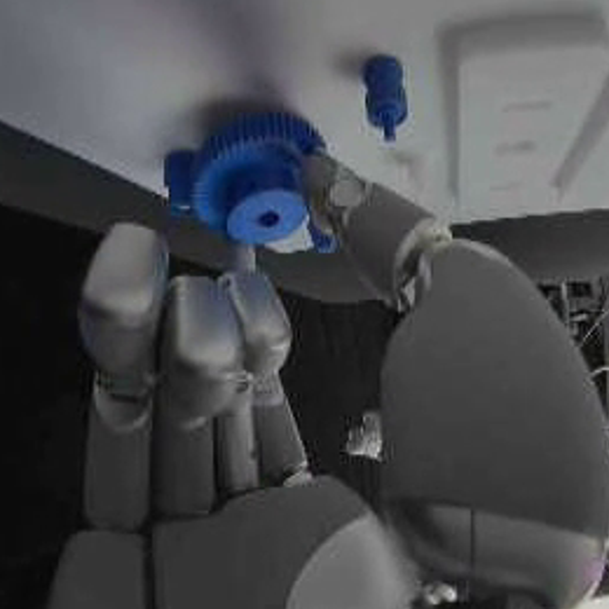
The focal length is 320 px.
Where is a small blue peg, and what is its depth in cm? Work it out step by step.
Position in the image: (382, 90)
Opposite edges: (380, 54), (390, 142)
Size in the image = √((390 - 380)² + (142 - 54)²) = 89 px
Real size ≈ 2.4 cm
Distance = focal length · real size / size in the image = 320 · 2.4 / 89 = 8.6 cm
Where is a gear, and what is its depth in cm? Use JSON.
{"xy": [254, 174], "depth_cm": 12.0}
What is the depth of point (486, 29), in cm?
7.2
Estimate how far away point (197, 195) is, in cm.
12.5
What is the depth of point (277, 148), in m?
0.116
